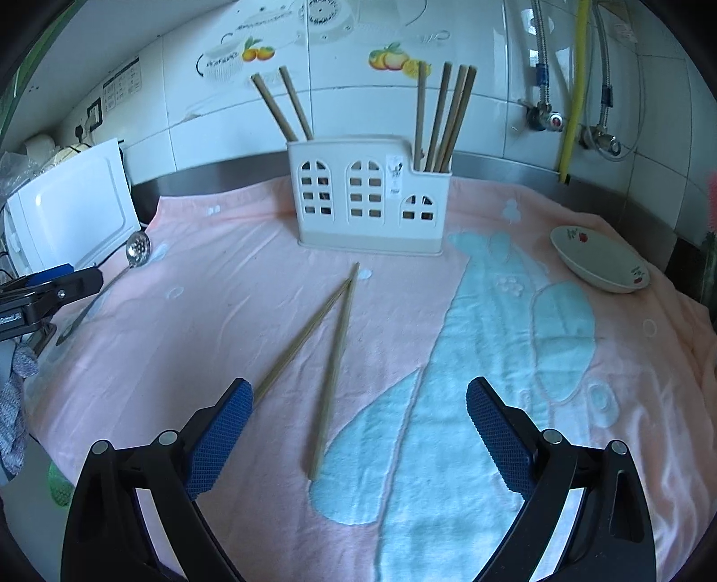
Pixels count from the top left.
The distance between the lens and the metal slotted spoon at (x=136, y=246) is 35.8 centimeters.
The white utensil holder at (x=369, y=197) is at a depth of 30.1 centimeters.
distance from the white utensil holder at (x=369, y=197) to the metal slotted spoon at (x=136, y=246) is roughly 40.3 centimeters
Between pixel (x=446, y=257) and pixel (x=517, y=370), the one that comes first in depth is pixel (x=517, y=370).
In the real scene, pixel (x=295, y=325) and pixel (x=239, y=366) are separated by 6.5 centimeters, point to point.
The segment joining pixel (x=446, y=257) and pixel (x=517, y=370) has a length of 18.3 centimeters.
A straight line from pixel (x=464, y=159) to pixel (x=480, y=87) would be 13.8 centimeters long.
